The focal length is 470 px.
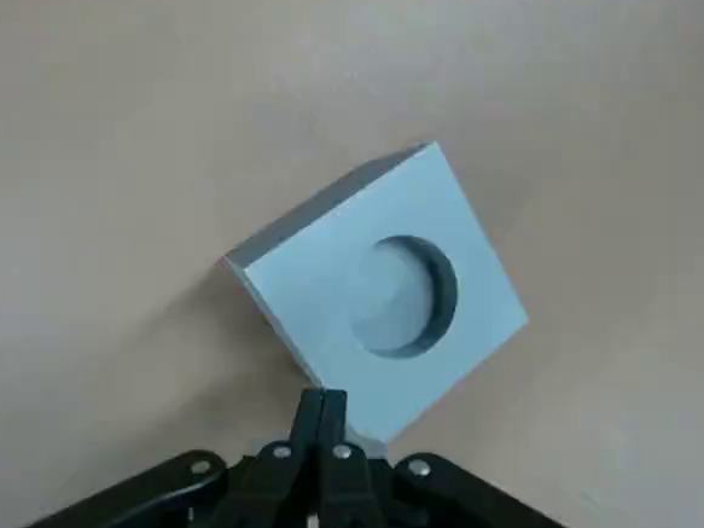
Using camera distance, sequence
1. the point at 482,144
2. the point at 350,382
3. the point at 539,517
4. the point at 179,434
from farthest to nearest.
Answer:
the point at 482,144 > the point at 179,434 > the point at 350,382 > the point at 539,517

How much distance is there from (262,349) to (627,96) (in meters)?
0.290

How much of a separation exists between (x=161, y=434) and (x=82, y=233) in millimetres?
108

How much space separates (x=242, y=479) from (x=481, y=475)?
250 millimetres

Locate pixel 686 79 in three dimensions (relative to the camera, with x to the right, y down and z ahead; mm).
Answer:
(237, -131, 329)

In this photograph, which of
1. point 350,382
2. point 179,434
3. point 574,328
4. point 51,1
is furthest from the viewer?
point 574,328

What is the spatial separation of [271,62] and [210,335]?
144 mm

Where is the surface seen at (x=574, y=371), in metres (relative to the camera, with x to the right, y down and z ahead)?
(0.153, 0.074, 0.322)

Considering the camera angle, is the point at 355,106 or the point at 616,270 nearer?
the point at 355,106

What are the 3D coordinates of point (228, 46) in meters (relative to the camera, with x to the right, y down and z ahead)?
(-0.061, -0.108, 0.232)

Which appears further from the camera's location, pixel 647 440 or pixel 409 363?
pixel 647 440

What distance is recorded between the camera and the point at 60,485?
22.7cm

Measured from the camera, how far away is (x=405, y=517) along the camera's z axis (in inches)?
3.96

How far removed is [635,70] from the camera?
0.314 m

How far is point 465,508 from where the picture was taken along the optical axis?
0.089 metres

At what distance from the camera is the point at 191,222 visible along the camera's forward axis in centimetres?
23.4

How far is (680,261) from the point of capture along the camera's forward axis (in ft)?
1.130

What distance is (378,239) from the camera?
0.600 feet

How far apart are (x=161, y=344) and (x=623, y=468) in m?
0.337

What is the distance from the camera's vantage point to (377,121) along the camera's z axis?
0.260 metres

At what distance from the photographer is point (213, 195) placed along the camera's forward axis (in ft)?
0.776

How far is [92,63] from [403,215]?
16.1 cm

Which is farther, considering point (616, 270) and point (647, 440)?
point (647, 440)
